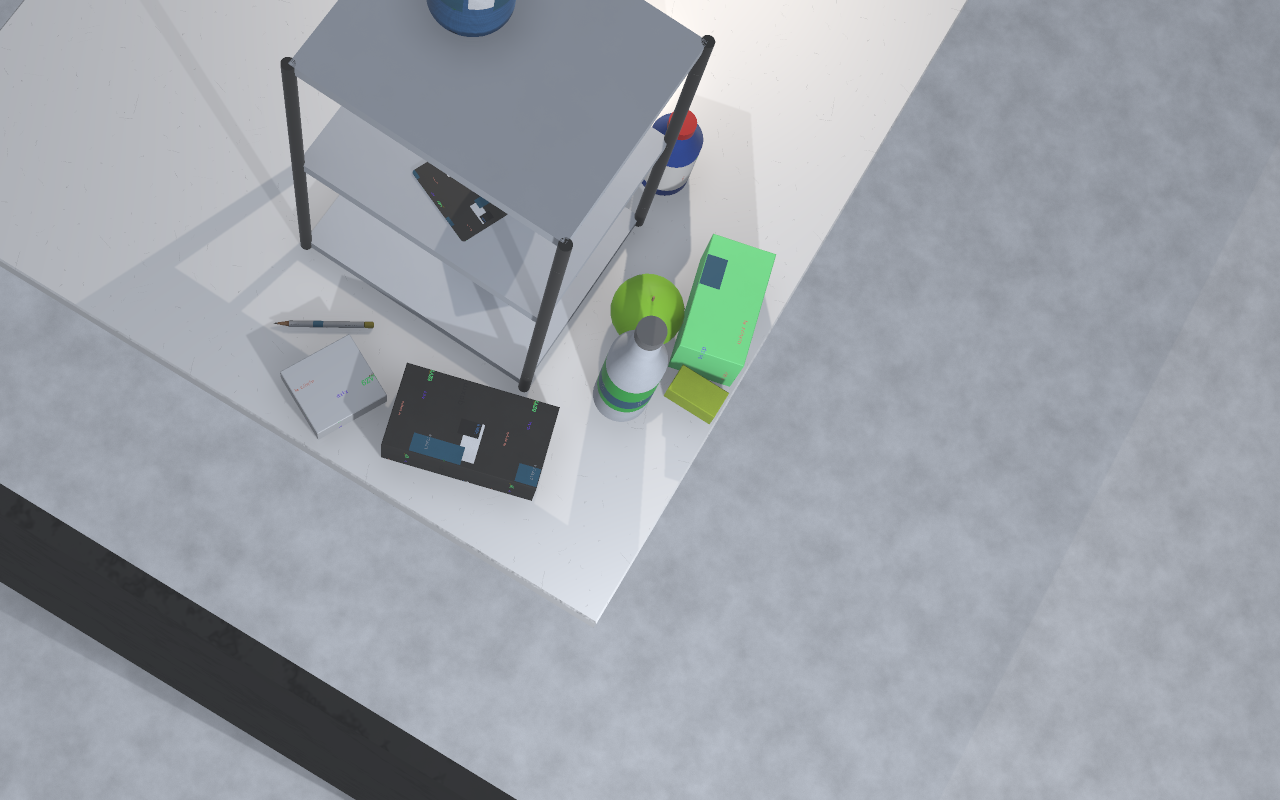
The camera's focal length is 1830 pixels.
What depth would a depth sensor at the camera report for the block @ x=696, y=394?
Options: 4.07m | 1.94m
1.94m
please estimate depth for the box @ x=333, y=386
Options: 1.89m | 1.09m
1.89m
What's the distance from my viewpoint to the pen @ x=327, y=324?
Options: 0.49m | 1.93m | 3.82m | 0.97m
1.93m
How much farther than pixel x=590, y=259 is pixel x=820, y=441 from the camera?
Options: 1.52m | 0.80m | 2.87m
0.80m
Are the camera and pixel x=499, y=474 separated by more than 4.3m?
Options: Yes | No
No
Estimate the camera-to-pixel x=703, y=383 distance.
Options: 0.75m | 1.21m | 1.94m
1.94m
